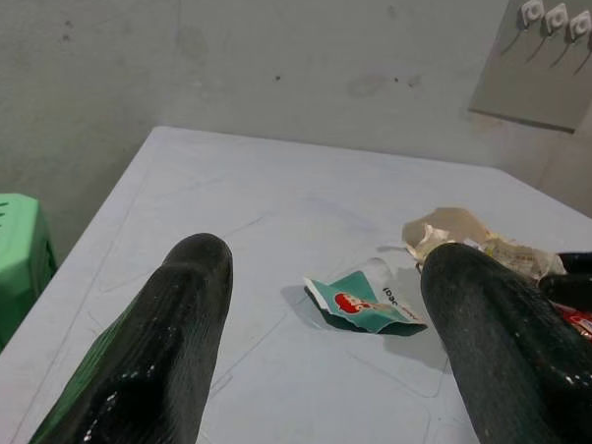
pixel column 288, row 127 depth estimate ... 0.86 metres.
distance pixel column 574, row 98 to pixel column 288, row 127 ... 0.66 metres.
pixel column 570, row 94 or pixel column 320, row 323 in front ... Pixel column 320, row 323.
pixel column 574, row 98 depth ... 0.90 metres.
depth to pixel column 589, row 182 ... 1.01 metres.
